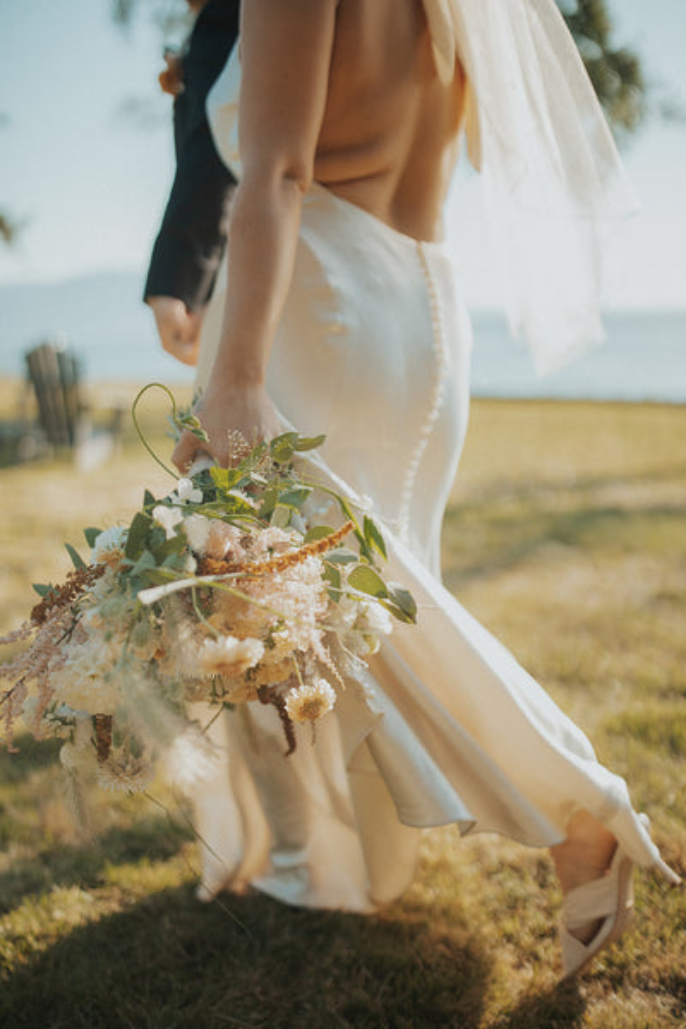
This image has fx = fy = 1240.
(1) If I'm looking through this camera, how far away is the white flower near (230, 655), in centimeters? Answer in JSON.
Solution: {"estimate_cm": 124.5}
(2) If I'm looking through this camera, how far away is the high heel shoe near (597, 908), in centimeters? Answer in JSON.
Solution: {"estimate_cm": 168.6}
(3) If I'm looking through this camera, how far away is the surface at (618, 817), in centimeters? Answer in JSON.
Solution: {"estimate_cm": 159.9}
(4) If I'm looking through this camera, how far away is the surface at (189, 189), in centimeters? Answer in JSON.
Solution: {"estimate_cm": 181.5}
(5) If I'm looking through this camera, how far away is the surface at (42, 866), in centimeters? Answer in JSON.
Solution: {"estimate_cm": 207.8}
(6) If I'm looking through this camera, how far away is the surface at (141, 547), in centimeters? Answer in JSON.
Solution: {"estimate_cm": 133.9}
